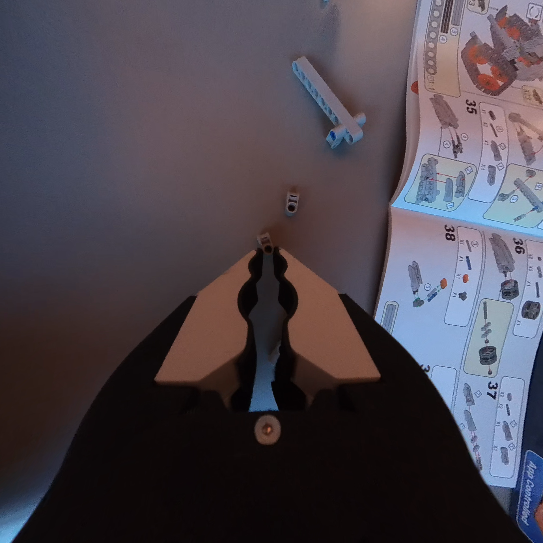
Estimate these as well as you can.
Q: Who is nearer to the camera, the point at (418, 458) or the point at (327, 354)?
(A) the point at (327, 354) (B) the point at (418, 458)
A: (B)
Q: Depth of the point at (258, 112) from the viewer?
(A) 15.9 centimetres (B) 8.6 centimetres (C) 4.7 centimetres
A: (A)
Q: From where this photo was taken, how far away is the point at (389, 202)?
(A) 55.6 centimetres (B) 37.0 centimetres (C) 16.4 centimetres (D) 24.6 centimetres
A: (C)
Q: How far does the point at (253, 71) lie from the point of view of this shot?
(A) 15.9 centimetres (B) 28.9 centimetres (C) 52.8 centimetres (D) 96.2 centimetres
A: (A)
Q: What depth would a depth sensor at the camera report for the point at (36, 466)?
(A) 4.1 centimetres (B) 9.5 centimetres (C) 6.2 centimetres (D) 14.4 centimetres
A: (D)
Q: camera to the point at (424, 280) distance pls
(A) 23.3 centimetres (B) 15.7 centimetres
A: (B)
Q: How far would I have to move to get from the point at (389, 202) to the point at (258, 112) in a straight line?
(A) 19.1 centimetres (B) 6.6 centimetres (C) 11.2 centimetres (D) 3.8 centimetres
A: (C)
